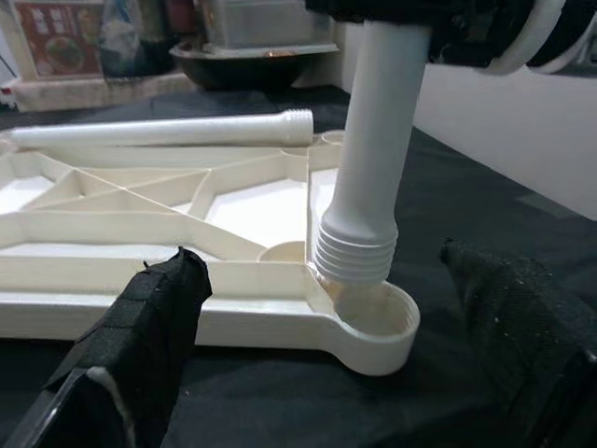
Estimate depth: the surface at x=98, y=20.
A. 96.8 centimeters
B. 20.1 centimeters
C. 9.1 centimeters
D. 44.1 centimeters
A. 96.8 centimeters
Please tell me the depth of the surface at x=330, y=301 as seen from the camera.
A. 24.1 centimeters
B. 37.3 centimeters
A. 24.1 centimeters
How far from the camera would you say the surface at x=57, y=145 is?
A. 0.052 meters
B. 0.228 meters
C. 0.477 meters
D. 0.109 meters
C. 0.477 meters
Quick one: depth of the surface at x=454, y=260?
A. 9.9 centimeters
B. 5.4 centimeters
A. 9.9 centimeters
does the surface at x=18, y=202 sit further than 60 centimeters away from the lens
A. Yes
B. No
B. No
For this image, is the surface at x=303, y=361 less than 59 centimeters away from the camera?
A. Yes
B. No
A. Yes
